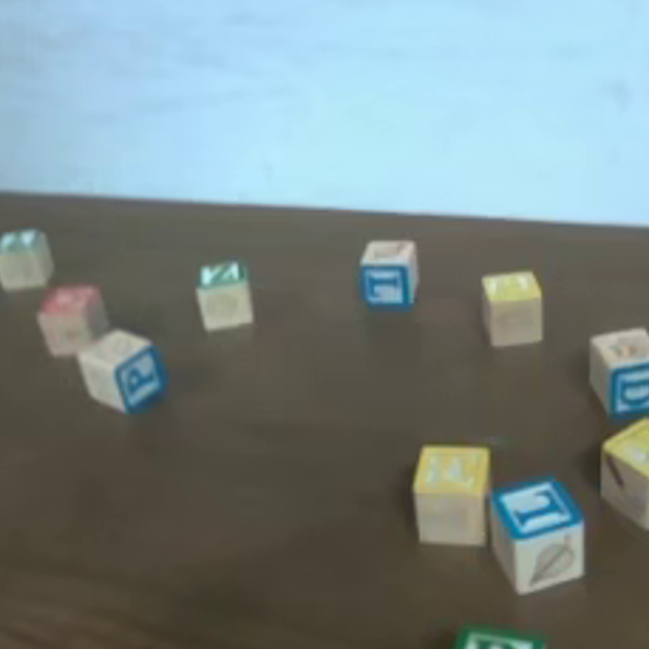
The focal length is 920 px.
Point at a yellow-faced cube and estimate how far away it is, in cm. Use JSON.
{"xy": [454, 466], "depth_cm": 40.3}
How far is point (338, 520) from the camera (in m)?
0.425
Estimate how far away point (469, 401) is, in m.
0.493
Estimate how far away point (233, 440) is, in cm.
48.2
